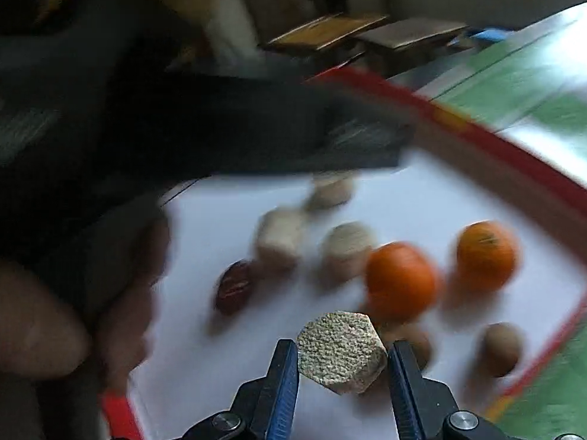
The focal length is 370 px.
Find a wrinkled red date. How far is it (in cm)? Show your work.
Location: (236, 286)
Edges: (226, 314), (244, 260)
Apparent size = sqrt((244 - 226)**2 + (314 - 260)**2) = 57 px
Physical size ~ 2.9 cm
Depth = focal length * physical size / apparent size = 370 * 2.9 / 57 = 18.8 cm
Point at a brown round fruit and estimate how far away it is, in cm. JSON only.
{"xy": [503, 342], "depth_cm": 13.3}
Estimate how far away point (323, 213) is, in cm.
21.8
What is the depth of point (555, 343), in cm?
12.2
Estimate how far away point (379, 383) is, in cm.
15.1
